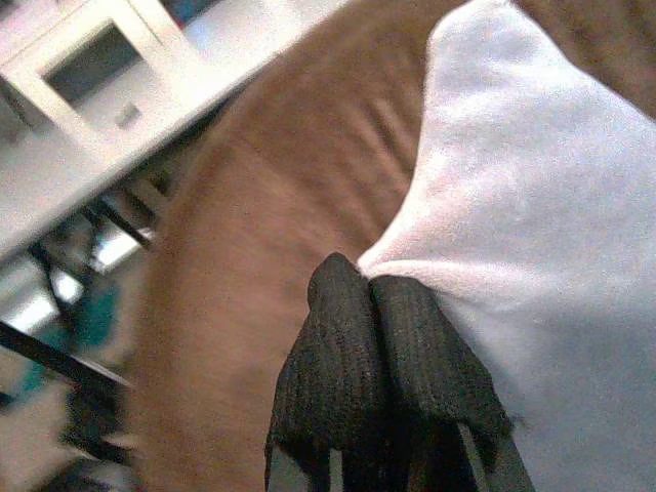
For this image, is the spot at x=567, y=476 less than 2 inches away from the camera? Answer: No
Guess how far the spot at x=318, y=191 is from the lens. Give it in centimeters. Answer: 44.3 centimeters
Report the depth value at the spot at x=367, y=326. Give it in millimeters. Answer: 68 millimeters
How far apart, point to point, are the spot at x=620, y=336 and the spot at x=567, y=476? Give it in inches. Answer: 1.2 inches
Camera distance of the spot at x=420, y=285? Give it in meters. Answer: 0.077 meters
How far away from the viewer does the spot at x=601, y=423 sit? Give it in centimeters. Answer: 8.5 centimeters
